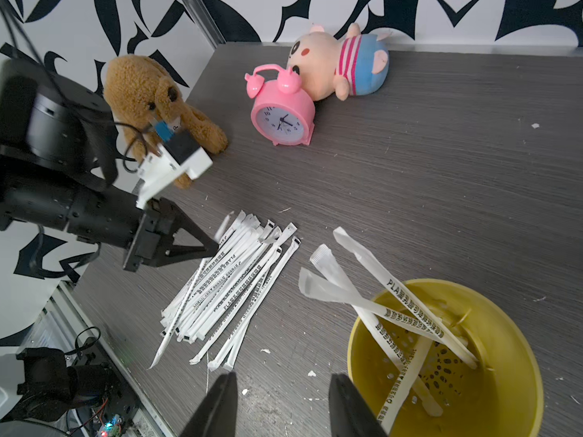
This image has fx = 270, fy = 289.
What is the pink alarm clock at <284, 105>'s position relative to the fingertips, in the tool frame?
Left: 8 millimeters, up: 72 millimeters, forward: 382 millimeters

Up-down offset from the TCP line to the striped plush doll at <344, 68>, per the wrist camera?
Up: 121 millimeters

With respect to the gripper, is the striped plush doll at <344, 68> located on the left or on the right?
Right

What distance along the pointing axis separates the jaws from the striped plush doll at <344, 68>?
About 418 millimeters

